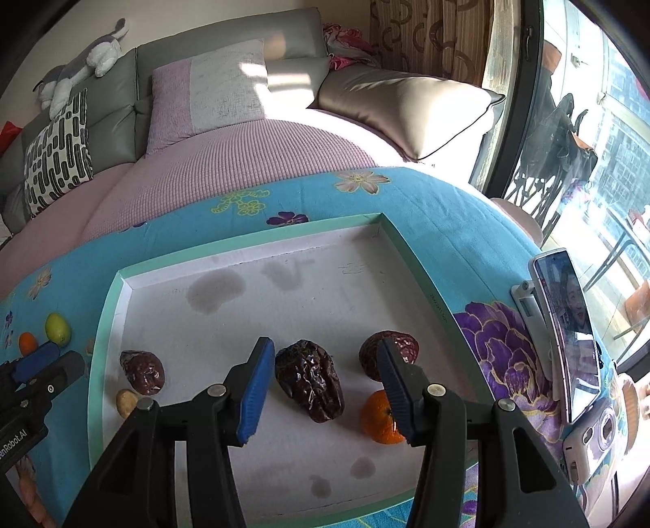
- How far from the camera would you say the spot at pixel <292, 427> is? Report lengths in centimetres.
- 14.7 centimetres or so.
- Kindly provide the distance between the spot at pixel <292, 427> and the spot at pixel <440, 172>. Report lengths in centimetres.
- Somewhere around 44.4 centimetres.
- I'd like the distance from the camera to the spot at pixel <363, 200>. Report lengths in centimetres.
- Somewhere near 31.0 centimetres.
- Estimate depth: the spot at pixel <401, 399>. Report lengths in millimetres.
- I'd say 74 millimetres.
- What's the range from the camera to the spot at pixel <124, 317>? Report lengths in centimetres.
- 19.6 centimetres or so.
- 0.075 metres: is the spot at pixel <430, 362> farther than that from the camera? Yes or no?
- Yes.
